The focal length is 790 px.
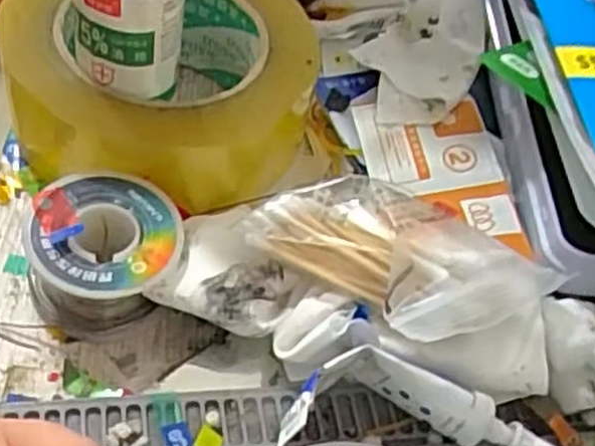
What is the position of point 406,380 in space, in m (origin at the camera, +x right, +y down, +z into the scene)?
(0.035, 0.050, 0.253)

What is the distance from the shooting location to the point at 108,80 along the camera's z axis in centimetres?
29.0

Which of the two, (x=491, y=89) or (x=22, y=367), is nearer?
(x=22, y=367)

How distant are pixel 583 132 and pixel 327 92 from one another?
11.6 cm

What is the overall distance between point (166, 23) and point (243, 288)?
96 millimetres

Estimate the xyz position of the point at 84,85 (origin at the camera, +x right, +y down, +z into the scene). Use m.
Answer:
(-0.078, -0.050, 0.287)

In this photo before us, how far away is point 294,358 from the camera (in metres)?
0.27

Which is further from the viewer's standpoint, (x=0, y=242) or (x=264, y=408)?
(x=0, y=242)

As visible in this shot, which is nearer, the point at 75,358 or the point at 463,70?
the point at 75,358

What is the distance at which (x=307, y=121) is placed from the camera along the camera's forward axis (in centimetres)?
35.1

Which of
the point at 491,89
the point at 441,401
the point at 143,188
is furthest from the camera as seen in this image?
the point at 491,89

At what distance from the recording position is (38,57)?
293 millimetres

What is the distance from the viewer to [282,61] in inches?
12.44

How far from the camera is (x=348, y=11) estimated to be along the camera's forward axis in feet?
1.30

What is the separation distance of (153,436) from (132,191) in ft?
0.29

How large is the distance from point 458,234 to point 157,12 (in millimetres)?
125

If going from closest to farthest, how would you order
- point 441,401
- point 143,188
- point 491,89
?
point 441,401 → point 143,188 → point 491,89

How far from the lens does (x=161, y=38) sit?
0.918 ft

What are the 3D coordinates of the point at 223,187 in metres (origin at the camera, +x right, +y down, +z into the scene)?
(-0.030, -0.014, 0.316)

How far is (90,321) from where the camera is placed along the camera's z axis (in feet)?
0.89

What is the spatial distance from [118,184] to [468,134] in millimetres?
147

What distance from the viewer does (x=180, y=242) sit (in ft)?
0.89

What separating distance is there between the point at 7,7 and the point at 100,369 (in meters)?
0.15
